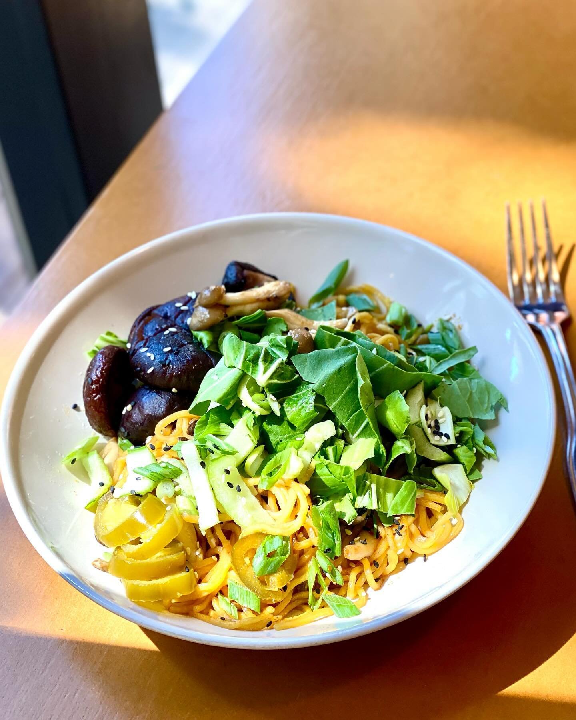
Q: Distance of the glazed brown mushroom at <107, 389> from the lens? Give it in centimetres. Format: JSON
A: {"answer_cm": 41.5}
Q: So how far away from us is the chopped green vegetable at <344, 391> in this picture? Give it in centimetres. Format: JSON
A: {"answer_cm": 38.7}
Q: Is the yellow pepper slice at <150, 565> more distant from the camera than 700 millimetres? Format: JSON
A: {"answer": false}
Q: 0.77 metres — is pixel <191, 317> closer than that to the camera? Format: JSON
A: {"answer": true}
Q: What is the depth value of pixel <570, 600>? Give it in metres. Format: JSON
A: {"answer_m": 0.382}
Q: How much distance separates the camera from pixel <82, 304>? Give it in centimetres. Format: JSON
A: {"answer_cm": 44.6}
